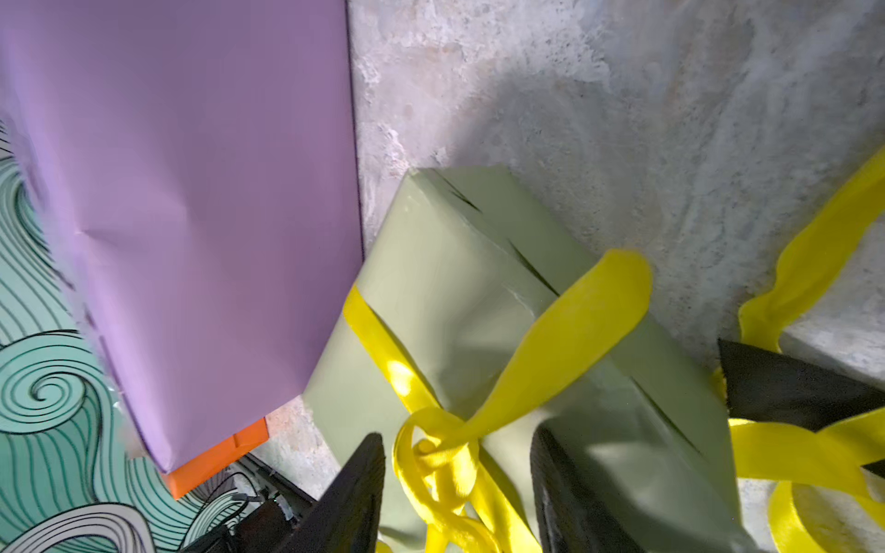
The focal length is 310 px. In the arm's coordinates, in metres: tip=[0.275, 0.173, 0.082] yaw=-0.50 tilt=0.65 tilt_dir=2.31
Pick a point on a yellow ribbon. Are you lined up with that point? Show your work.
Yellow ribbon: pixel (444, 477)
Where the gripper would land, going straight down: (455, 446)
Offset right in the picture ≈ -0.006 m
Offset up in the picture ≈ -0.018 m
Picture right, in the arm's axes = (cos(yaw), sin(yaw)) = (cos(-0.50), sin(-0.50)) = (0.878, -0.479)
Picture up, in the arm's axes = (-sin(yaw), cos(yaw)) = (0.479, 0.878)
Move = offset right × picture right + offset up × picture up = -0.006 × (0.878, -0.479) + (-0.018) × (0.479, 0.878) = (-0.014, -0.013) m
New position = tip + move = (0.275, 0.173) + (-0.014, -0.013) = (0.261, 0.160) m
Distance to move = √((-0.014)² + (-0.013)²) = 0.019 m
Lined up (within 0.02 m)? 0.019 < 0.02, so yes
